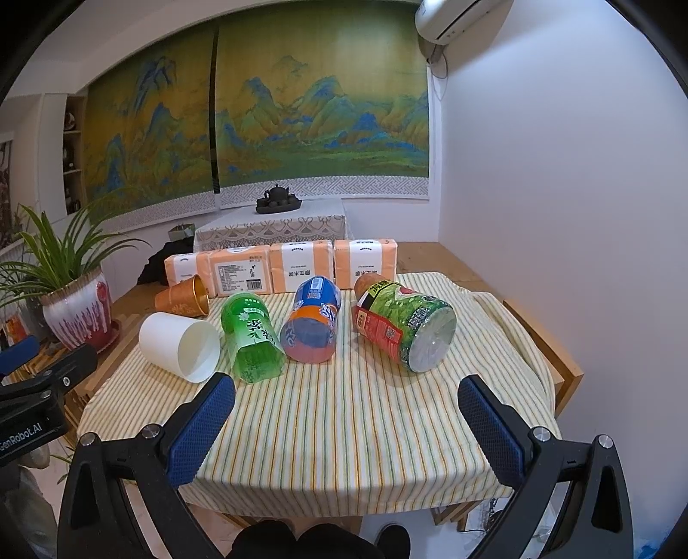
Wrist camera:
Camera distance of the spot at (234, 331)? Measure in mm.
278
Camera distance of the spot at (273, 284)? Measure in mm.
477
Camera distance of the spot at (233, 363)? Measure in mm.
255
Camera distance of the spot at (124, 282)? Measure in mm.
1839
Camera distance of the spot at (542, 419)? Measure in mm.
197
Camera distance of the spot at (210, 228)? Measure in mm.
1091
